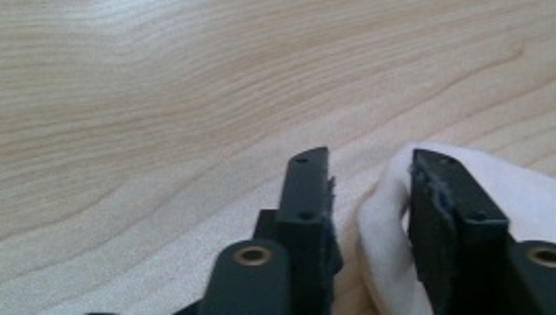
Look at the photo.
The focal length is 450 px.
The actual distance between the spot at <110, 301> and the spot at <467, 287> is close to 7.6 centimeters.
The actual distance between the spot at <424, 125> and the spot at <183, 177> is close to 7.7 centimeters.
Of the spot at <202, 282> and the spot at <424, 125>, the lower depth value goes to the spot at <202, 282>.
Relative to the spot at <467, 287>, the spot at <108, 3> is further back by 7.3 centimeters.
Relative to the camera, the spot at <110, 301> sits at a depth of 10.2 centimeters.
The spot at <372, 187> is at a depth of 12.2 centimeters.
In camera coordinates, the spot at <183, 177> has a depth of 12.1 centimeters.
